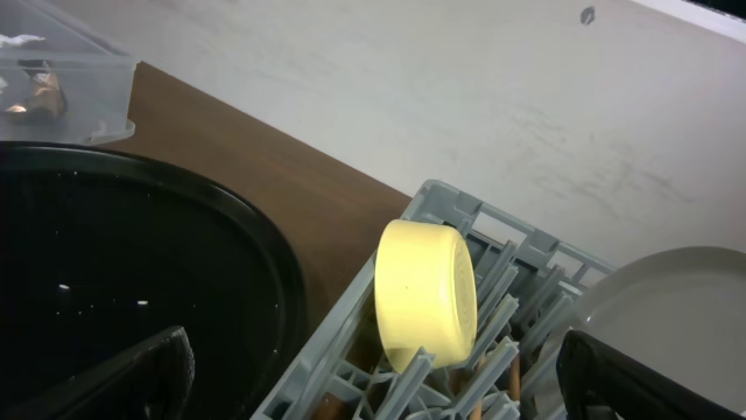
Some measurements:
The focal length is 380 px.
How far is it from the fingertips to the bowl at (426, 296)?
a) 40 millimetres
b) 78 millimetres
c) 20 millimetres
d) 153 millimetres
Answer:
d
